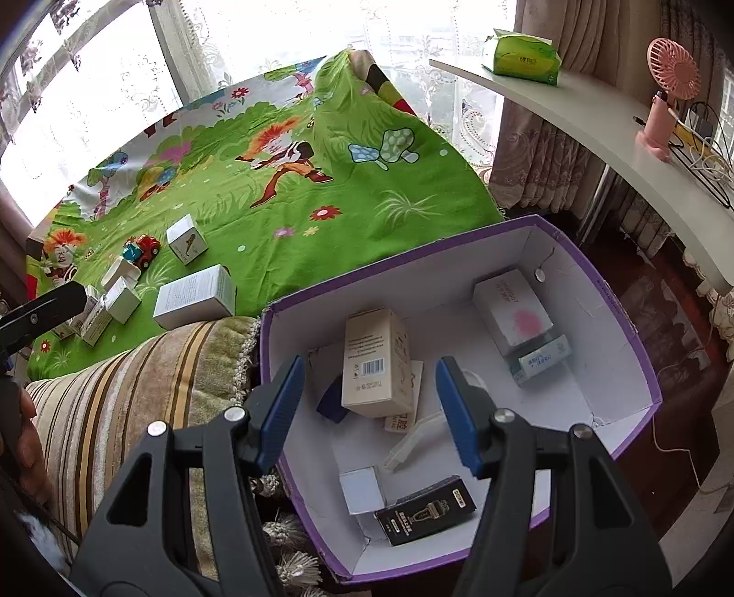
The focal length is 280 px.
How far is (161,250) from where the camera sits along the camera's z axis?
33.7 centimetres

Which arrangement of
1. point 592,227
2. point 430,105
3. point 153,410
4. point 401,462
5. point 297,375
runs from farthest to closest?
point 430,105 → point 592,227 → point 401,462 → point 153,410 → point 297,375

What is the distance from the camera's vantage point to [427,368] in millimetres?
301

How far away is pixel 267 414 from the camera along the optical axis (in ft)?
0.245

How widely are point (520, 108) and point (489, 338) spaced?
77.3 centimetres

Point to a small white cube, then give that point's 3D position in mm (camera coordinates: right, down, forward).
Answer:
[363,489], at (-7, 181, 203)

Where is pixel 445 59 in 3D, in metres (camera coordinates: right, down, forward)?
(0.160, -0.486, 0.450)

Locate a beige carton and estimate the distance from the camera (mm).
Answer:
[376, 363], 250 mm

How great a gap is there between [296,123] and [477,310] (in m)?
0.458

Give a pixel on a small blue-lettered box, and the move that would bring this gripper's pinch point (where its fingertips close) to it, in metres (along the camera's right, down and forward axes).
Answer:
(542,361), offset (0.181, 0.044, 0.125)

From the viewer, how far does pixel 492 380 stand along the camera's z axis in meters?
0.284

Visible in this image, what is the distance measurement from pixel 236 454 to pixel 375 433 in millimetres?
236

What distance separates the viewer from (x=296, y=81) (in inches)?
20.41

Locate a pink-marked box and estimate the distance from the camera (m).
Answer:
[512, 310], 0.291 m

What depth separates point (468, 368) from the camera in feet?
0.967

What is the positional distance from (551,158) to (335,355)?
99.0 centimetres

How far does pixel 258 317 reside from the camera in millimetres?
248

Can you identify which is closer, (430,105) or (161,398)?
(161,398)

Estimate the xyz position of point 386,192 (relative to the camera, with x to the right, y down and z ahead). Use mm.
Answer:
(17, -102, 299)

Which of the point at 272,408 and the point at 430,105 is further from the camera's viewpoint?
the point at 430,105

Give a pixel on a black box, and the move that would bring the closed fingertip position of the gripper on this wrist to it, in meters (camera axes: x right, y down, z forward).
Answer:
(425, 510), offset (0.046, 0.159, 0.056)

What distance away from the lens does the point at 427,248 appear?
25.7 cm

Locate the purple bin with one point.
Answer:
(610, 294)
